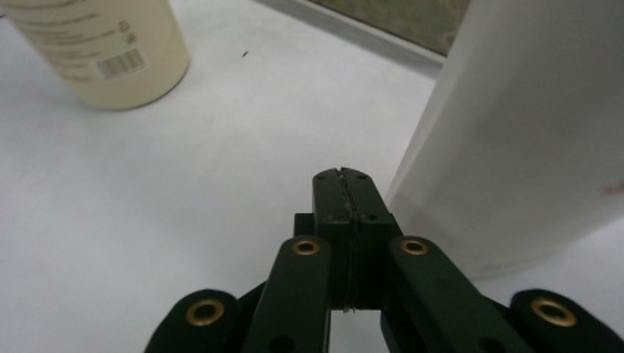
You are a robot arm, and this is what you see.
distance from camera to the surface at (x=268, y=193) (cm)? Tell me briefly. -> From the viewpoint of this photo, the surface at (x=268, y=193) is 17 cm away.
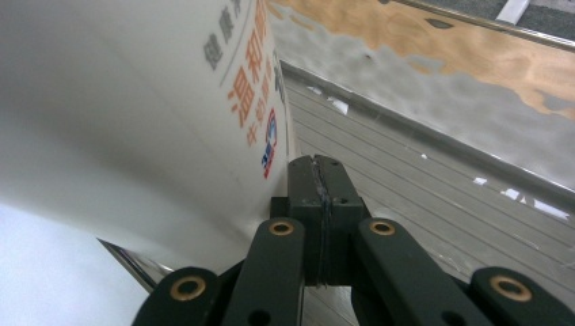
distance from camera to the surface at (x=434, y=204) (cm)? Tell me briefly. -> From the viewpoint of this photo, the surface at (x=434, y=204) is 16 cm away.
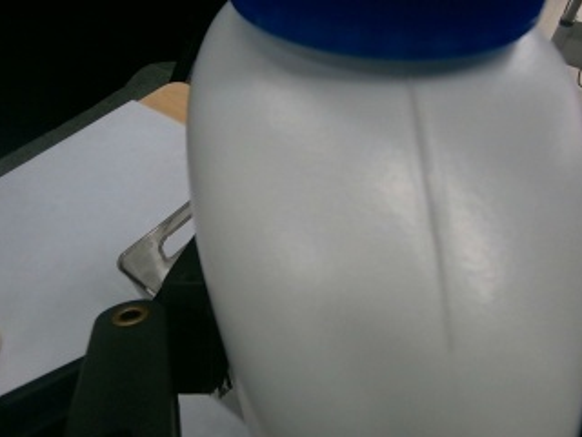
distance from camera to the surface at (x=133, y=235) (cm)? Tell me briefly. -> From the viewpoint of this photo, the surface at (x=133, y=235) is 40 cm away.
